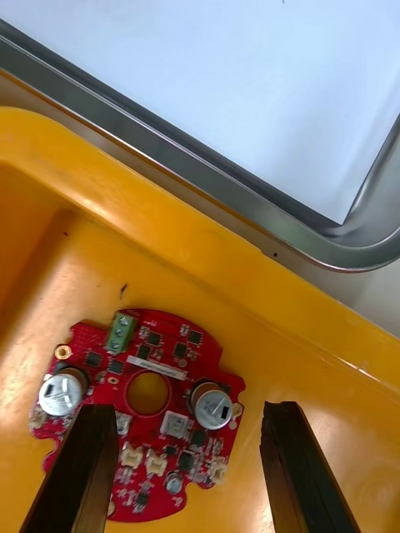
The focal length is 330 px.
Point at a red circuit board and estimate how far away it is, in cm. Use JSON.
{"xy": [142, 415], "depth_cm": 14.6}
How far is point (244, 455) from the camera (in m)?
0.159
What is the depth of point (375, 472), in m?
0.166
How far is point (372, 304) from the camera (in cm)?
16.6
